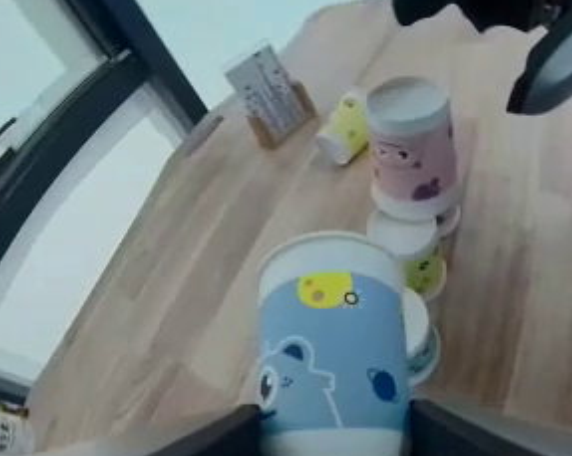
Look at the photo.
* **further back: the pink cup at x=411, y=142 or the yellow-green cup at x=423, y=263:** the yellow-green cup
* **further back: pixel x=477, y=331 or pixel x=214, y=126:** pixel x=214, y=126
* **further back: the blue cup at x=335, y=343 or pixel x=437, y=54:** pixel x=437, y=54
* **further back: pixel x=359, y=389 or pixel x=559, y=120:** pixel x=559, y=120
